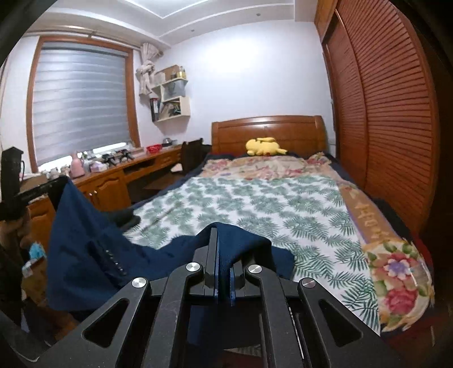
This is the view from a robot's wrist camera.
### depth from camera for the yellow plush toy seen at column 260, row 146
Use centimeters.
189.0 cm

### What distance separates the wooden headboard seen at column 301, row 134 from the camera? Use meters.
1.871 m

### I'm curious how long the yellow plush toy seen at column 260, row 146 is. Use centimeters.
38.5 cm

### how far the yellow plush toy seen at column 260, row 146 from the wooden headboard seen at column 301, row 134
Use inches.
21.5 in

